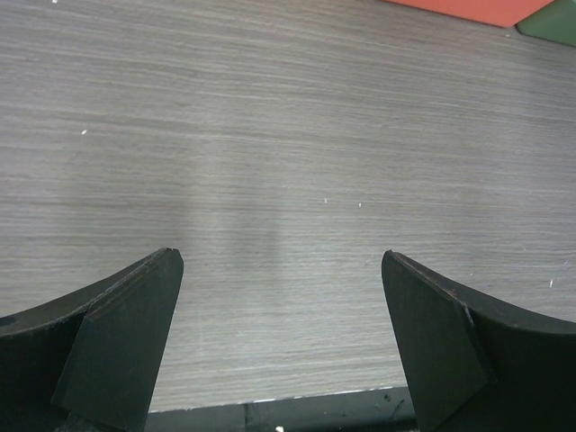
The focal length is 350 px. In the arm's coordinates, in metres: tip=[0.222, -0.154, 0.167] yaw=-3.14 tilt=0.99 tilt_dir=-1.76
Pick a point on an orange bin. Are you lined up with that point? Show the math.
Orange bin: pixel (497, 13)
Going straight down, the gripper lands at: (230, 255)
Gap right in the picture ~ 0.263 m
Gap up in the picture ~ 0.247 m
Picture right, in the arm's axes = (cos(yaw), sin(yaw)) = (cos(-3.14), sin(-3.14)) = (-1.000, -0.002)
Picture up, in the arm's axes = (-sin(yaw), cos(yaw)) = (0.002, -1.000)
Move = gap right * picture right + gap up * picture up = 0.263 * (-1.000, -0.002) + 0.247 * (0.002, -1.000) = (-0.263, -0.248) m
New position = tip + move = (0.222, -0.154) + (-0.263, -0.248) = (-0.041, -0.402) m
Distance to move = sqrt((-0.263)**2 + (-0.248)**2) = 0.361 m
Lined up (within 0.02 m)? 0.361 >= 0.02, so no
